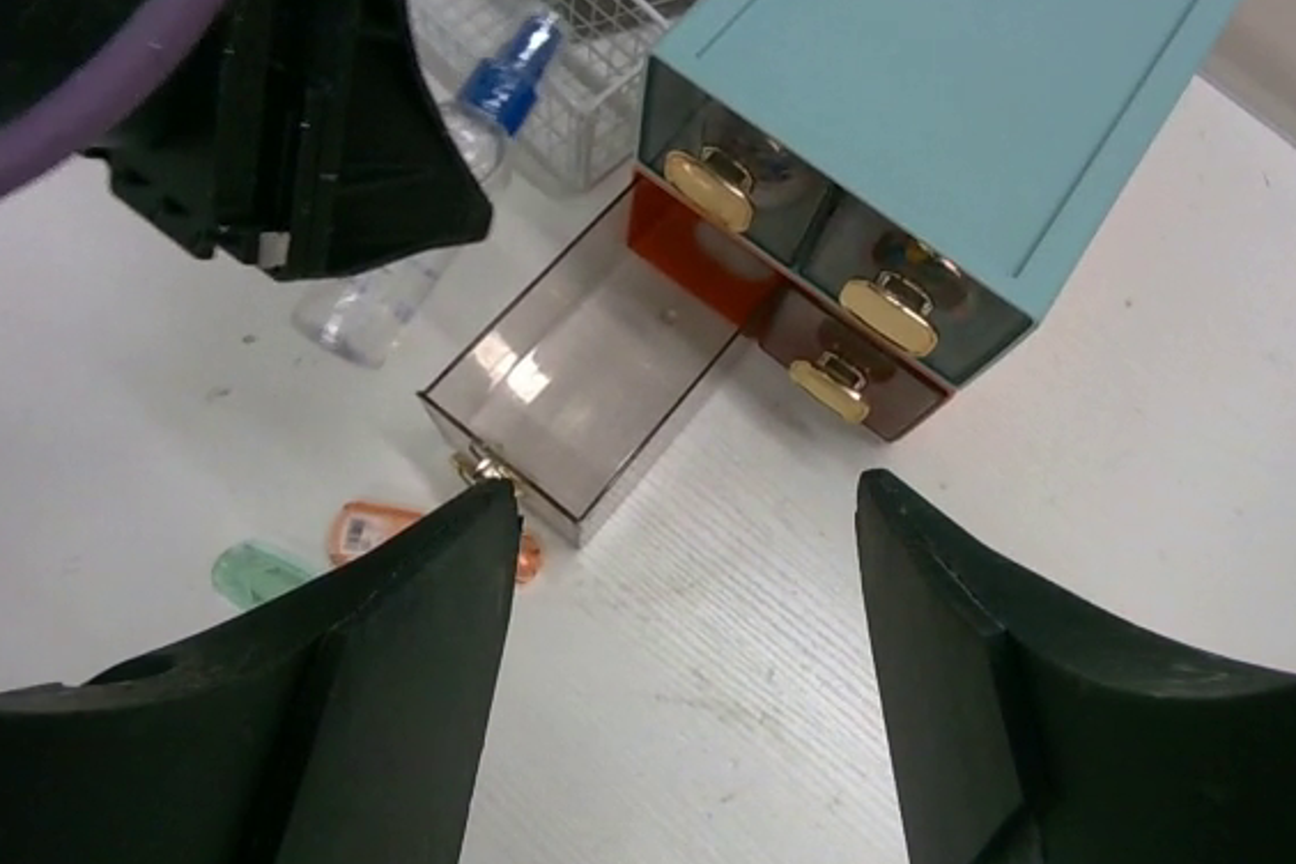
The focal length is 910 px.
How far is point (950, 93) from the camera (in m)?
0.326
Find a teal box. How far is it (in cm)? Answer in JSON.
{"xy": [957, 47], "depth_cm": 33.4}
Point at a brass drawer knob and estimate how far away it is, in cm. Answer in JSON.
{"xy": [835, 382], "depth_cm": 38.5}
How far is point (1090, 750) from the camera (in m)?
0.056
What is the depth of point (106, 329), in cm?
39.6
